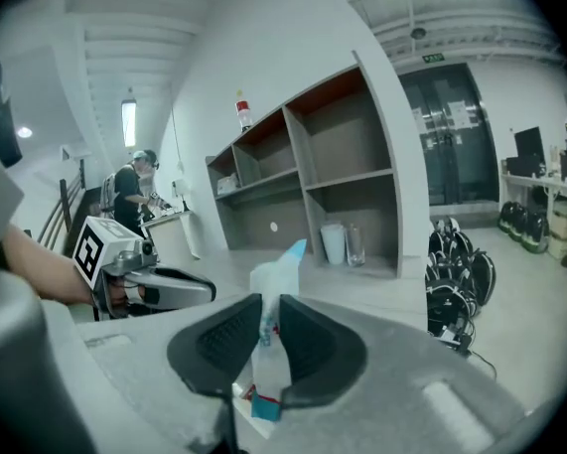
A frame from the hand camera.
Does the point at 177,286 lie beyond 80 mm of the camera?
Answer: Yes.
Straight-line distance, the point at 204,134 to the small packet at 275,284?
Answer: 1309 mm.
What is the depth value of the point at 204,134?
Answer: 967 mm.
whats closer to the camera the small packet at 275,284 or the point at 390,227
Answer: The small packet at 275,284.
How far does the point at 308,357 sit from the point at 365,293?
Answer: 337 mm.
